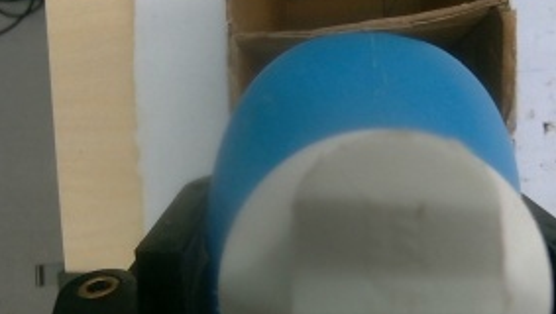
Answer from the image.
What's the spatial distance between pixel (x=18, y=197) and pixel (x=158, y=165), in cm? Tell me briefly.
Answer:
Roughly 97.1 cm in a straight line.
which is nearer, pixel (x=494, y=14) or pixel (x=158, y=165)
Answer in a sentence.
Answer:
That's pixel (x=494, y=14).
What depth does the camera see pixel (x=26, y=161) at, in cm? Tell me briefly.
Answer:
Maybe 112.3 cm.
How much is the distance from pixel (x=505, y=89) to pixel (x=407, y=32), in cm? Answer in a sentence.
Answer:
It's about 3.9 cm.
